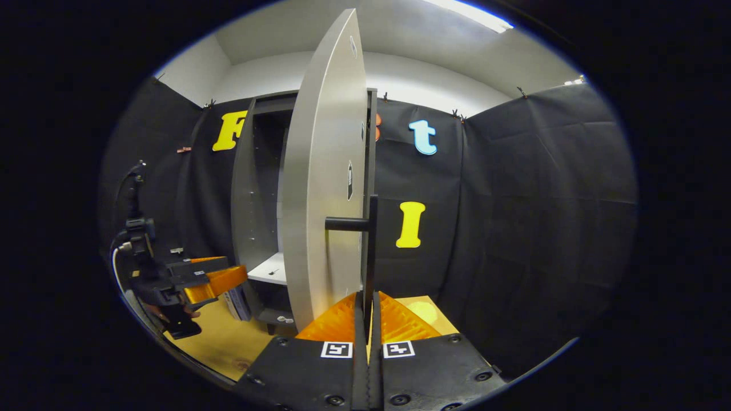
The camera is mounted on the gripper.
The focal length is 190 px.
Let me know the depth of the surface at x=237, y=216. -> 411 mm
How far off is the surface at x=464, y=173 from whoever took this picture? -> 1042 mm
The surface at x=422, y=147 closer than 2400 mm to the lens? (Y/N) -> Y
distance from camera to the surface at x=482, y=154? -> 890 mm
